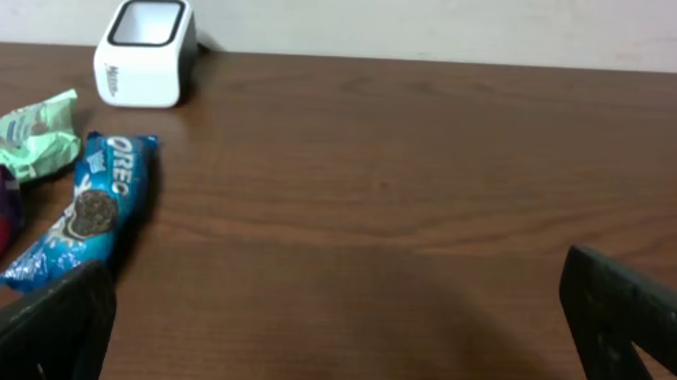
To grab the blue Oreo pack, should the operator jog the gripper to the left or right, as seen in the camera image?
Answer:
left
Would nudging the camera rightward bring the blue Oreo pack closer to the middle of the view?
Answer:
no
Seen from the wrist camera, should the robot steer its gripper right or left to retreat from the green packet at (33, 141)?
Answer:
right
